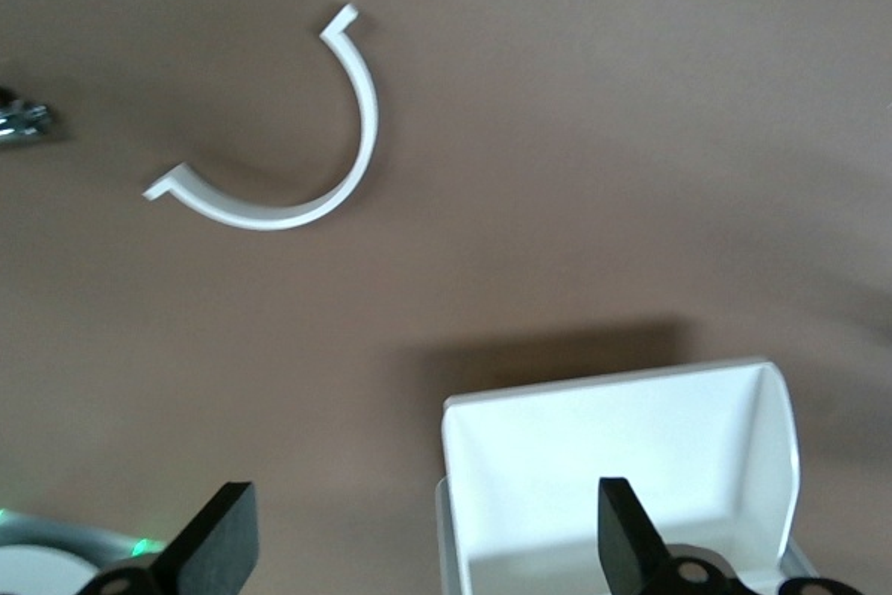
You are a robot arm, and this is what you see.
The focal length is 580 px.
Operator: In image space from the wrist cam, does the gripper go up or down toward the curved white strip?
Robot: I'd say up.
Operator: Do we move right or left to line up with the curved white strip?
Robot: Left, no doubt.
Operator: How far ahead, along the approach direction, is the curved white strip from the gripper fingers?
Robot: Roughly 26.6 cm.
